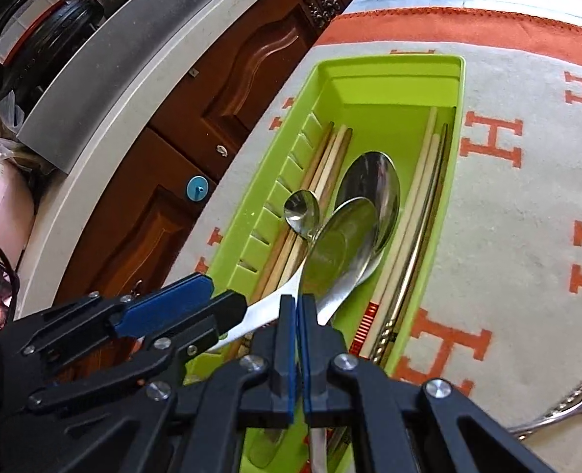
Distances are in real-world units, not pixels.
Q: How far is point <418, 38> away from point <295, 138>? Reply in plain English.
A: Around 183 mm, point to point.
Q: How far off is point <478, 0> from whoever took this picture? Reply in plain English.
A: About 225 mm.
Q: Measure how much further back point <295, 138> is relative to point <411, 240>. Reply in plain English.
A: The gap is 43 mm.
